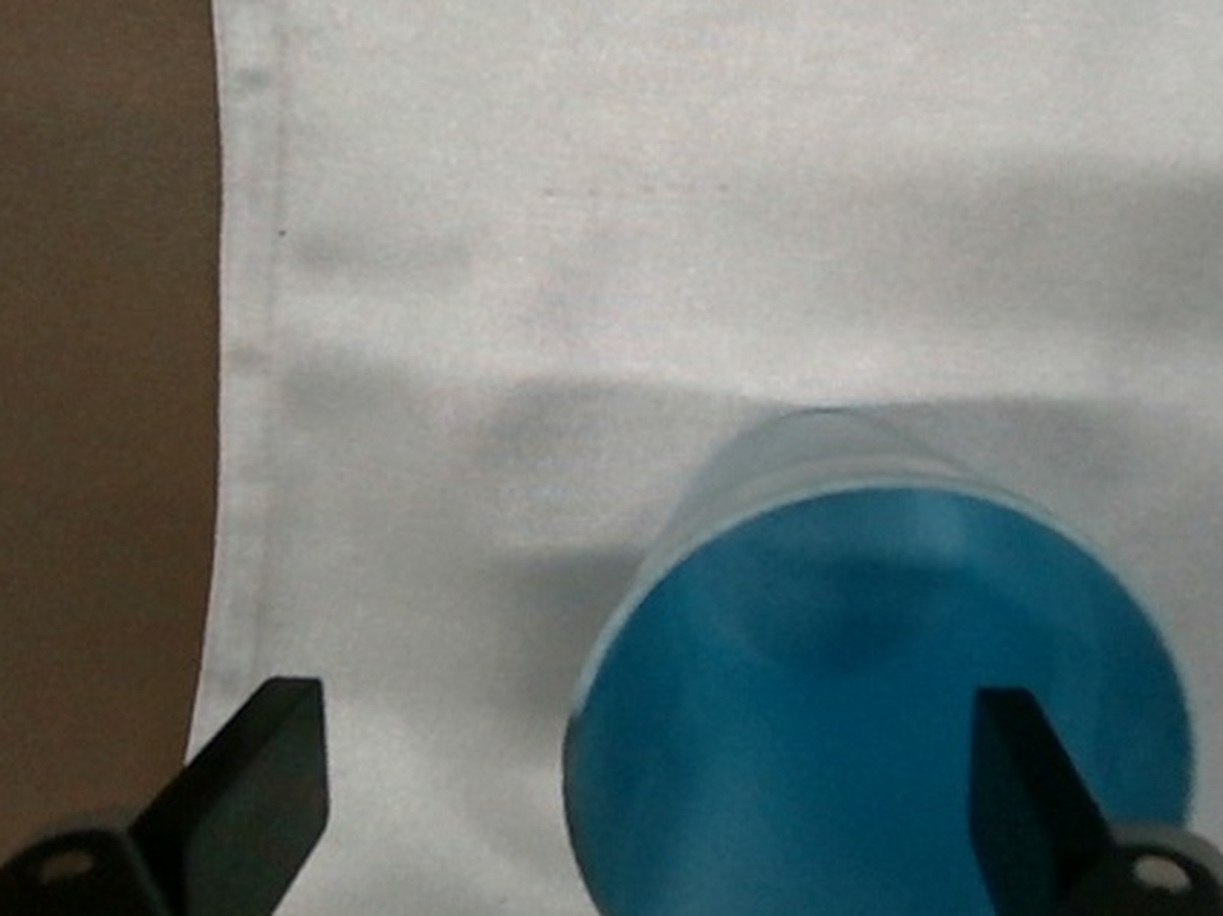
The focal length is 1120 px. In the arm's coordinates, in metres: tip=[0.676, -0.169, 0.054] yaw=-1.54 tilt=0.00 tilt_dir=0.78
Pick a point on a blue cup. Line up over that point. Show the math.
Blue cup: pixel (764, 749)
Where the gripper would land: (660, 666)
Offset right in the image ≈ 0.018 m
Offset up in the image ≈ -0.015 m
Image right, in the arm's axes = (cos(yaw), sin(yaw)) = (cos(-1.54), sin(-1.54)) = (0.031, -1.000)
Image up, in the arm's axes = (-sin(yaw), cos(yaw)) = (1.000, 0.031)
Move = offset right × image right + offset up × image up = 0.018 × (0.031, -1.000) + (-0.015) × (1.000, 0.031) = (-0.014, -0.018) m
Goal = tip + move = (0.676, -0.169) + (-0.014, -0.018) = (0.662, -0.187) m
Length of the move = √((-0.014)² + (-0.018)²) = 0.023 m
Lined up to begin with (within 0.02 m)? 0.023 ≥ 0.02, so no
